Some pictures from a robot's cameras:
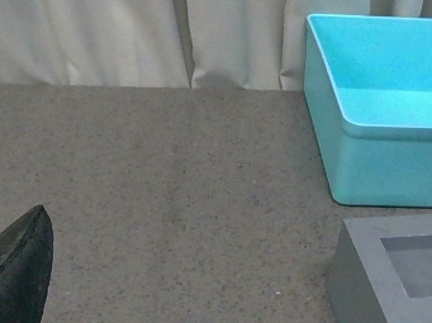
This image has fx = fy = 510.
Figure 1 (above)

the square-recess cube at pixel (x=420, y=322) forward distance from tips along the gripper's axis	11.7 centimeters
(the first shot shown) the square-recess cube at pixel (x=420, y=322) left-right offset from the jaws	right: 11.3 centimeters
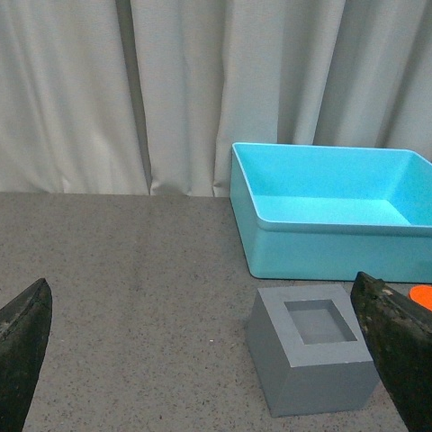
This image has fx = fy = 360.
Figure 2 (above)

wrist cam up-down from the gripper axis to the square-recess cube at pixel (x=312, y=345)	down: 17.7 centimeters
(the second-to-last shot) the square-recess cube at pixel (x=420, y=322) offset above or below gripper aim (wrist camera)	down: 17.9 centimeters
